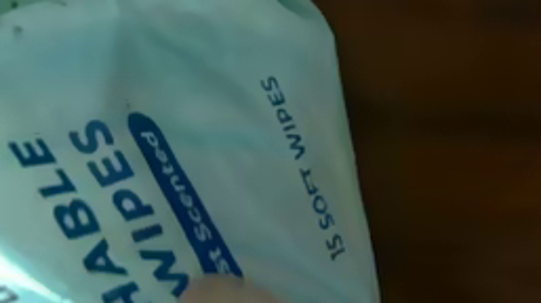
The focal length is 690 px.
What's the camera's distance to pixel 106,232?
About 0.070 m
Find the distance between pixel 213,45 and pixel 13,179.
About 0.026 m
Where along the depth axis is pixel 165,47, counting from the camera?
About 0.077 m
What's the depth to pixel 213,45?
About 0.078 m
what depth is pixel 188,211 at
About 0.073 m
Quick sanity check: pixel 13,179 more than 0.05 m out from the camera? Return a boolean.
True
If I'm looking through this camera, how far away is pixel 34,32?
About 0.073 m
Is the separation between pixel 13,47 and the camera under 0.13 m? Return a boolean.
True
